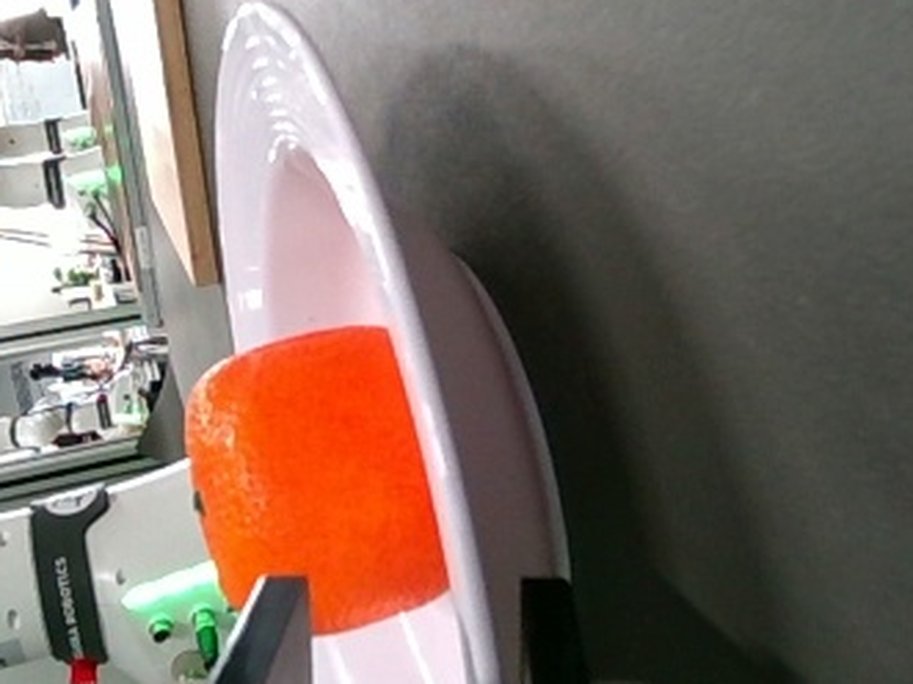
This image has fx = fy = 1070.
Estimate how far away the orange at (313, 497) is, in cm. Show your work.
Real span ≈ 6.0 cm
Endpoints: (275, 342), (346, 628)
Span in the image = √((346 - 275)² + (628 - 342)²) = 295 px
Distance from the camera = focal length · real span / span in the image = 1070 · 6.0 / 295 = 21.8 cm
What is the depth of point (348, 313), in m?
0.273
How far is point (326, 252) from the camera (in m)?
0.269
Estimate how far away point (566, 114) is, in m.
0.161
